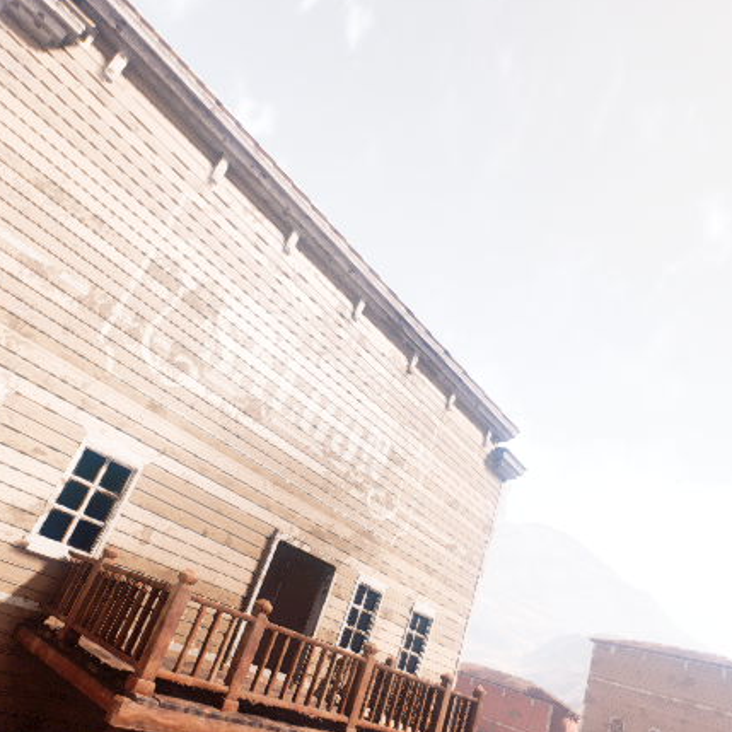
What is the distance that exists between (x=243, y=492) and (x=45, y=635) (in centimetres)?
366

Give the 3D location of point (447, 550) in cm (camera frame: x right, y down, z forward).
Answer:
(203, 463, 1303)

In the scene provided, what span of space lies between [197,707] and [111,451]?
4047 mm

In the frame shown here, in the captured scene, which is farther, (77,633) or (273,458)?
(273,458)

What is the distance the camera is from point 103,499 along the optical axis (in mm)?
18615

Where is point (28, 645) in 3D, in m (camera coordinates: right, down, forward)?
(-3.96, 3.29, 5.96)

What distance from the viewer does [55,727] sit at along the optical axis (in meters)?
6.56

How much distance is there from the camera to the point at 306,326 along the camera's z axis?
10600 mm

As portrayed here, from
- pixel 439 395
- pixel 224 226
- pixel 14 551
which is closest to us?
pixel 14 551

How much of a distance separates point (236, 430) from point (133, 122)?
488cm

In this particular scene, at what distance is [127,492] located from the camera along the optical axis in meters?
7.67

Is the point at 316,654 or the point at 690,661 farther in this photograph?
the point at 690,661

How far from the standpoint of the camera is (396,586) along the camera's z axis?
1154cm

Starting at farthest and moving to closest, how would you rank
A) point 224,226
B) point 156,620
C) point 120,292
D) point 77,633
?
1. point 224,226
2. point 120,292
3. point 77,633
4. point 156,620

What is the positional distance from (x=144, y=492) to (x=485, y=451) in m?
9.43

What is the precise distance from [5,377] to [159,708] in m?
4.62

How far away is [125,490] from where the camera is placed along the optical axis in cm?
770

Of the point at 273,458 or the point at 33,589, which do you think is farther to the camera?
the point at 273,458

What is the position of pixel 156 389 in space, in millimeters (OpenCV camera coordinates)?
(-3183, 419, 8270)

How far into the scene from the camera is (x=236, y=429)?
9.17 meters

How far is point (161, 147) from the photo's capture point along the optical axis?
894 centimetres

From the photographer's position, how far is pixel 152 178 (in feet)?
28.7

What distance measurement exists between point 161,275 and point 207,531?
4.07m
